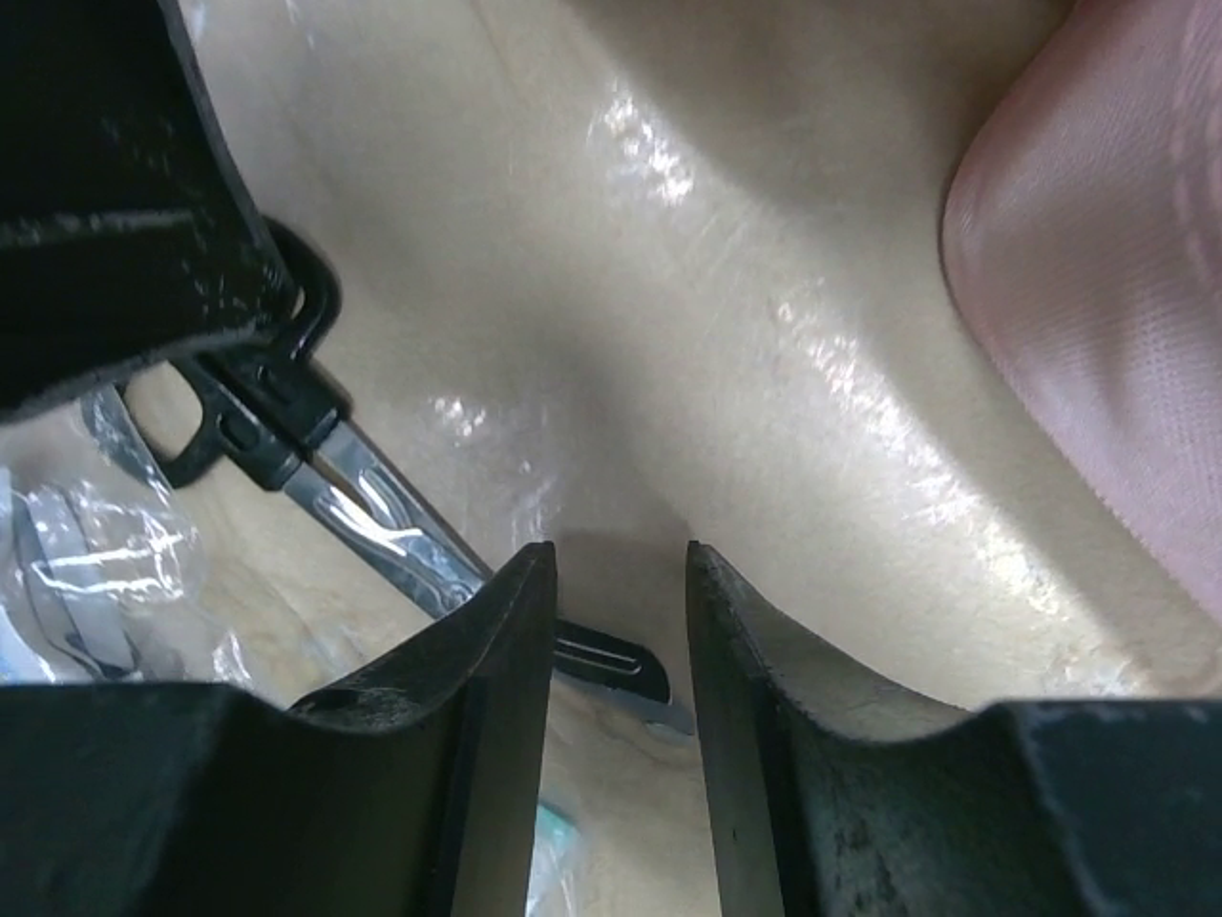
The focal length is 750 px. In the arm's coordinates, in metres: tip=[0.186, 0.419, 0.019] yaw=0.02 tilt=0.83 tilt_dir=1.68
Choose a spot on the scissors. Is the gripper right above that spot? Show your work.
Scissors: pixel (277, 421)
Going straight down, the gripper lands at: (622, 555)
Offset right in the image: about -0.072 m
Offset up in the image: about 0.028 m
Image right, in the arm's axes = (cos(yaw), sin(yaw)) = (cos(0.02), sin(0.02)) = (1.000, 0.020)
Image up, in the arm's axes = (-sin(yaw), cos(yaw)) = (-0.020, 1.000)
Move = offset right * image right + offset up * image up = -0.072 * (1.000, 0.020) + 0.028 * (-0.020, 1.000) = (-0.073, 0.027) m
New position = tip + move = (0.186, 0.419) + (-0.073, 0.027) = (0.113, 0.446) m
Length of the move = sqrt((-0.073)^2 + 0.027^2) = 0.078 m
Lined up (within 0.02 m)? 0.078 >= 0.02, so no
